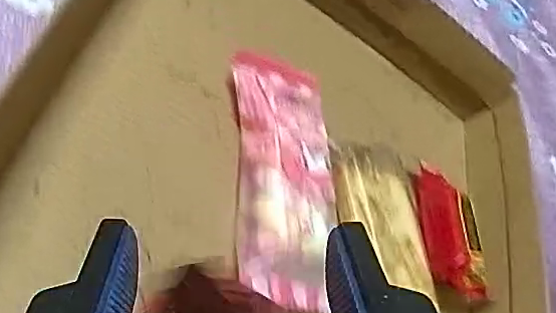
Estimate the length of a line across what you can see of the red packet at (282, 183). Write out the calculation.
Physical size ≈ 3.1 cm
Endpoints: (239, 185), (333, 182)
Size in the image = √((333 - 239)² + (185 - 182)²) = 94 px
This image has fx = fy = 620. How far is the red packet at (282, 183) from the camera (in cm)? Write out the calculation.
Depth = focal length · physical size / size in the image = 620 · 3.1 / 94 = 20.4 cm
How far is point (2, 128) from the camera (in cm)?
14.7
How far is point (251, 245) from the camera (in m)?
0.18
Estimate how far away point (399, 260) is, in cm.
21.6
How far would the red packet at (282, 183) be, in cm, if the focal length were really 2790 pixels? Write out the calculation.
Depth = focal length · physical size / size in the image = 2790 · 3.1 / 94 = 92.0 cm
